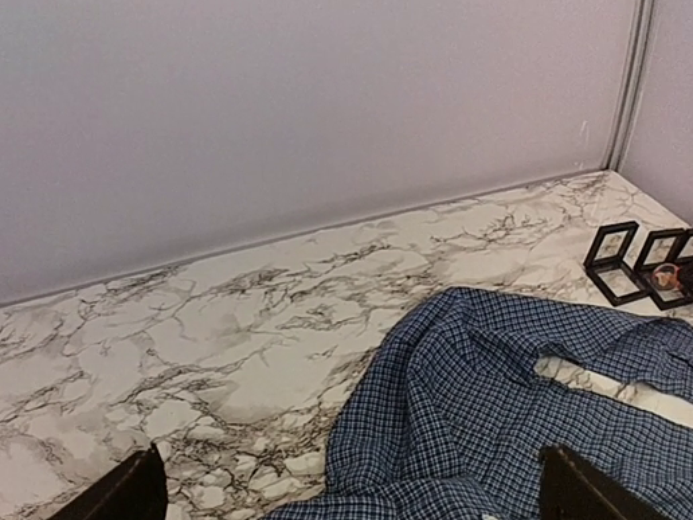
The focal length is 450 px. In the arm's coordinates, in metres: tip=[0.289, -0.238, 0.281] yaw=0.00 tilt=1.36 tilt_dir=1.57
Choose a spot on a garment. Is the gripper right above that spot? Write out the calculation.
Garment: pixel (441, 430)
Where the gripper would land: below the image
Gap right in the image ≈ 0.076 m
Gap up in the image ≈ 0.147 m
Image right, in the arm's axes = (cos(yaw), sin(yaw)) = (cos(0.00), sin(0.00)) = (1.000, 0.000)
Image up, in the arm's axes = (-sin(yaw), cos(yaw)) = (0.000, 1.000)
Move = gap right × image right + gap up × image up = 0.076 × (1.000, 0.000) + 0.147 × (0.000, 1.000) = (0.076, 0.147) m
New position = tip + move = (0.289, -0.238) + (0.076, 0.147) = (0.365, -0.091) m
Length of the move = √(0.076² + 0.147²) = 0.165 m
Lined up (within 0.02 m)? 0.165 ≥ 0.02, so no
